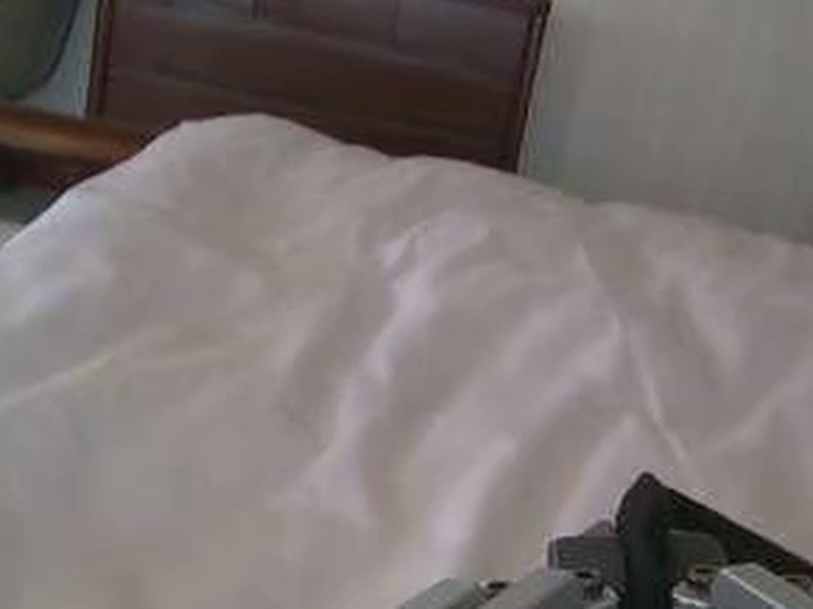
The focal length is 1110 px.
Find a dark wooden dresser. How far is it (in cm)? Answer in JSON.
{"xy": [398, 57], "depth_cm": 293.4}
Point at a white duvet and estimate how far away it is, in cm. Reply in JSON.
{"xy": [286, 378], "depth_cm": 66.1}
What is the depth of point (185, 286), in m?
0.76
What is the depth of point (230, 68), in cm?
289.9
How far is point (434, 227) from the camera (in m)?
1.12
